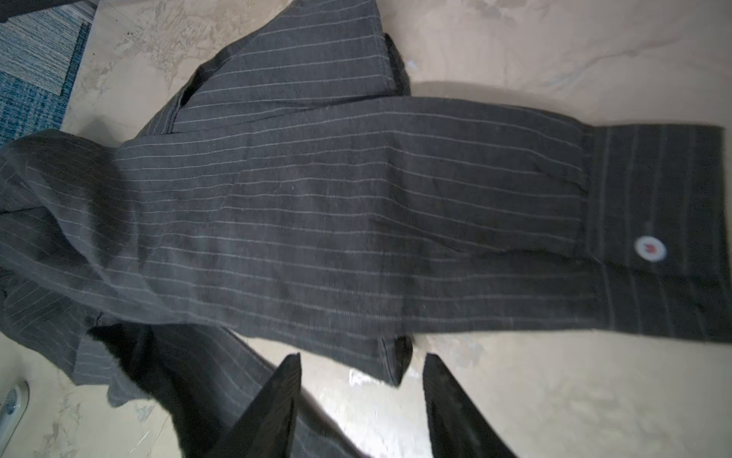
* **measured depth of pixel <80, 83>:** 40.5 cm
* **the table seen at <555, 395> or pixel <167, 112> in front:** the table seen at <555, 395>
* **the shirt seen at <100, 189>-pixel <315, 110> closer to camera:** pixel <315, 110>
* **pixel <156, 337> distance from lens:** 24.6 cm
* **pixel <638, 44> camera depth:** 15.2 cm
